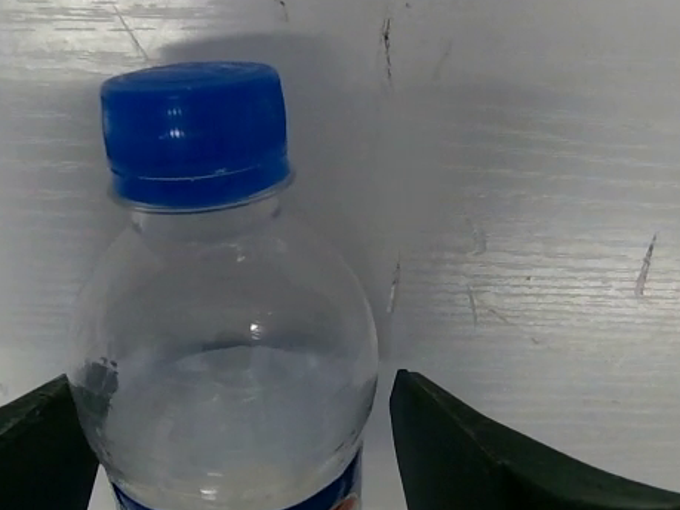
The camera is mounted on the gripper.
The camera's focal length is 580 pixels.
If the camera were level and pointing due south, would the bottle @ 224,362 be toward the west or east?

East.

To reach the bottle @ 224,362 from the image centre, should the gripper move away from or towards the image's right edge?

Away from.

